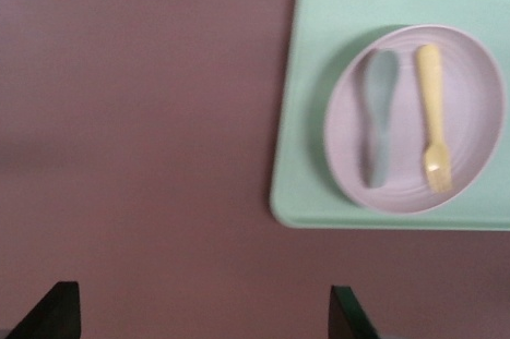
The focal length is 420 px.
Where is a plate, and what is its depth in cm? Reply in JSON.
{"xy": [472, 79], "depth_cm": 44.6}
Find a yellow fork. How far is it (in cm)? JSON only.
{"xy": [436, 160], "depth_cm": 45.2}
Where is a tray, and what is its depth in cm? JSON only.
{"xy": [351, 3], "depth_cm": 40.3}
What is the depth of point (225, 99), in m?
0.408
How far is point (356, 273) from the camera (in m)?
0.487
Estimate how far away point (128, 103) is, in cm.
39.3
